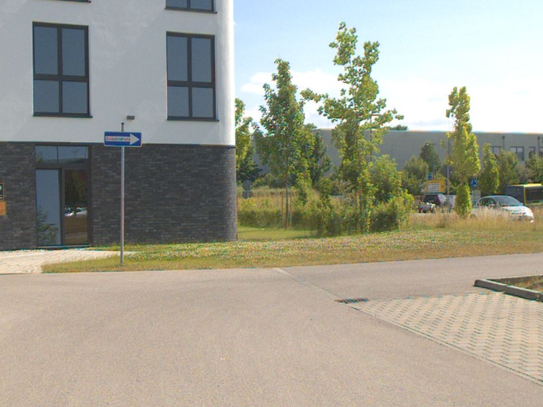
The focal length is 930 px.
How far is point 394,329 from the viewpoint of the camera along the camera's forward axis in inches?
437

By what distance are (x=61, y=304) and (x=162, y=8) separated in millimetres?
16032

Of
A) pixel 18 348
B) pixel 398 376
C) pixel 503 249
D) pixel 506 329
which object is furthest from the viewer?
pixel 503 249

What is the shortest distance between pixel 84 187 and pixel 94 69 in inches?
129

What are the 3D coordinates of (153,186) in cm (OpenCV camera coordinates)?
(-350, -50, 2744)

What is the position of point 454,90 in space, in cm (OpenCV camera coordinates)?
(822, -484, 4228)

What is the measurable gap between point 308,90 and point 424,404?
25.8 m

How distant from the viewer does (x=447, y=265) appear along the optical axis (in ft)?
62.0

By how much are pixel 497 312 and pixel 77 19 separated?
17.5 meters

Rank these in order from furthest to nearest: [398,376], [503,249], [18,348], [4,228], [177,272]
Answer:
1. [4,228]
2. [503,249]
3. [177,272]
4. [18,348]
5. [398,376]

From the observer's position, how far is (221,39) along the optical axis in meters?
28.6

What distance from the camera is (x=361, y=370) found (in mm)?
8452

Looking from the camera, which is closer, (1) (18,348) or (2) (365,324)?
(1) (18,348)

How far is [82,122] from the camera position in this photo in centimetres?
2630

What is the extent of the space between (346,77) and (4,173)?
40.9 feet

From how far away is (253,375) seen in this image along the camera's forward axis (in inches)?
320

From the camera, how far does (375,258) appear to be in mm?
20673

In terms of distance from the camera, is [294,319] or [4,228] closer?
[294,319]

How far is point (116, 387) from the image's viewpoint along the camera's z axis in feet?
24.7

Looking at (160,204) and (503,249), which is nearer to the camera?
(503,249)

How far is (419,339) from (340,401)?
3517 mm

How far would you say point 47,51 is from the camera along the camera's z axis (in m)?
26.2

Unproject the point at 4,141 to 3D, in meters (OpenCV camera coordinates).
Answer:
(-7.38, -1.62, 25.15)
